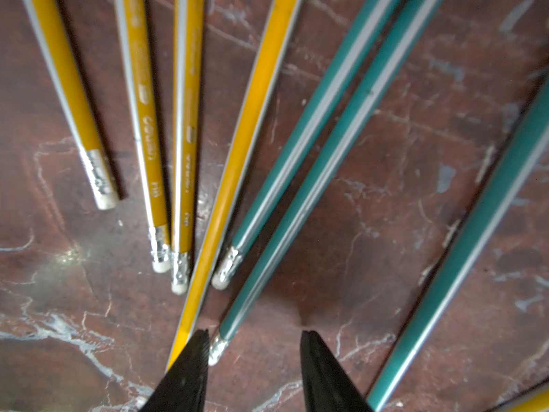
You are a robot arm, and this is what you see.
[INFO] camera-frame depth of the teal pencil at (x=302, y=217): 0.081 m
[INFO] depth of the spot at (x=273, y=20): 0.061 m
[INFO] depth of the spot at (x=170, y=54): 0.065 m
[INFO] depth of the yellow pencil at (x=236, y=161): 0.072 m
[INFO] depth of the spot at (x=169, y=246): 0.085 m
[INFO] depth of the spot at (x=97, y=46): 0.064 m
